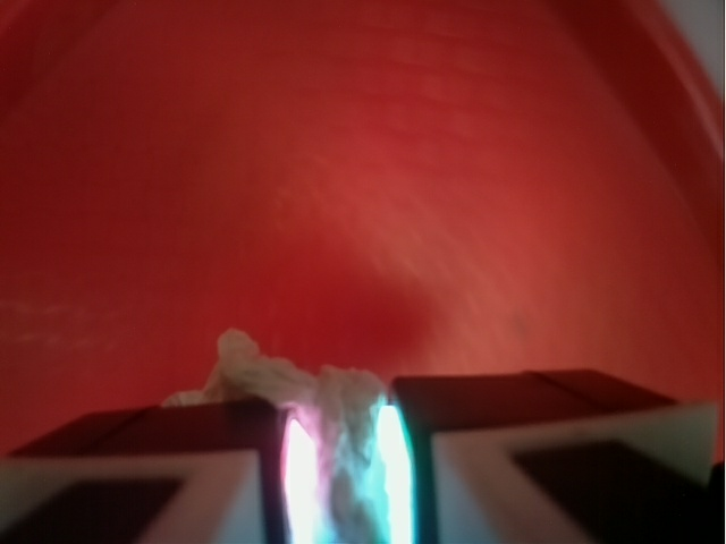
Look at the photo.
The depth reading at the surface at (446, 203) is 96 mm.
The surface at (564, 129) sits 93 mm from the camera.
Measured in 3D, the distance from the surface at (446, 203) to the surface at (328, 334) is 46 mm.
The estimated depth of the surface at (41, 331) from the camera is 97 mm.
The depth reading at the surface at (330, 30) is 88 mm.
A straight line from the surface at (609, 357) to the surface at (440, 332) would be 51 mm long.
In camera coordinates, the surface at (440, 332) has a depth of 100 mm.
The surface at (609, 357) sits 103 mm from the camera.
